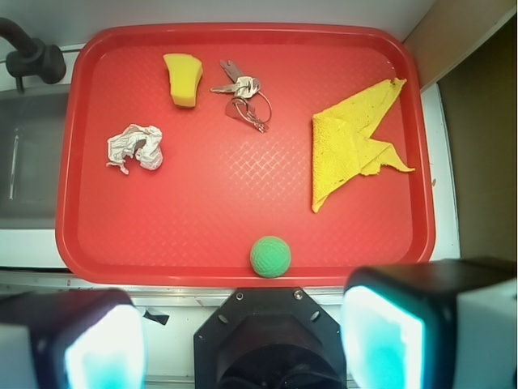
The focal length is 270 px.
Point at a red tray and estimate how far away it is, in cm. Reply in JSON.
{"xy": [243, 235], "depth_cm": 29.1}
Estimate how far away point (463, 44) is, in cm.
23.9
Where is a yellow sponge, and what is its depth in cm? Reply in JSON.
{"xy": [184, 79], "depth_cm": 28.2}
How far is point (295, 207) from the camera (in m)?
0.295
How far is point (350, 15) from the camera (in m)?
0.300
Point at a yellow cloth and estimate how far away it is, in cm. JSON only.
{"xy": [353, 142], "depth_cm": 28.3}
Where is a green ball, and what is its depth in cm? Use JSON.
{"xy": [271, 256], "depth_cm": 26.1}
